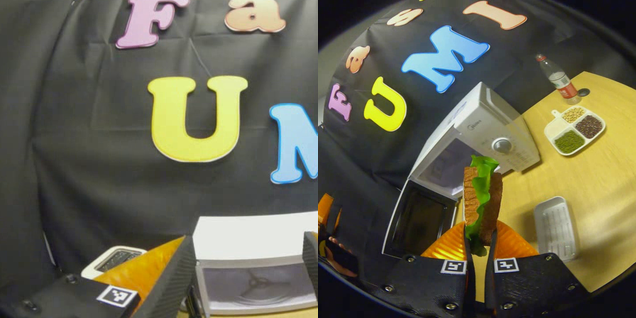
[request] Along the viewing direction, how far away is the microwave located at [259, 244]?
[a] 10 inches
[b] 17 inches
[c] 28 inches
[reply] b
[request] Pixel [295, 21] or pixel [120, 282], which one's closer?
[a] pixel [120, 282]
[b] pixel [295, 21]
[reply] a
[request] What's the straight distance from pixel [295, 21] over to the microwave located at [259, 244]?
[a] 67 inches
[b] 37 inches
[c] 21 inches
[d] 121 inches
[reply] b
[request] Distance of pixel [297, 148] from the lens?
[a] 14 inches
[b] 26 inches
[c] 93 inches
[d] 49 inches
[reply] b
